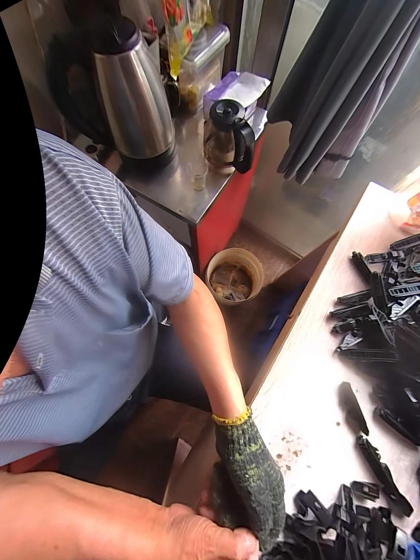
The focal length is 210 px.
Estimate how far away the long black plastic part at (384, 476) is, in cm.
32.5
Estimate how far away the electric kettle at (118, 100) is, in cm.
46.3
